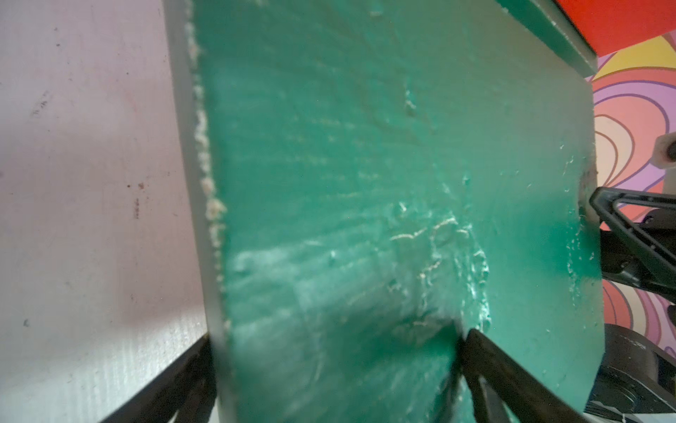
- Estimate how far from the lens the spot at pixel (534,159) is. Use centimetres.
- The depth is 13.9 cm.
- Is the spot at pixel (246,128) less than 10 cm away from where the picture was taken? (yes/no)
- Yes
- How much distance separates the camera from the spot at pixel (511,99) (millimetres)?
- It's about 118 mm away.
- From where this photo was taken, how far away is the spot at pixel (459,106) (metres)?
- Around 0.089 m.
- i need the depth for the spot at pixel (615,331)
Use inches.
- The spot at pixel (615,331) sits about 12.1 in away.
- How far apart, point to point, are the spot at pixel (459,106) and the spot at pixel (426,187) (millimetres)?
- Around 34 mm.
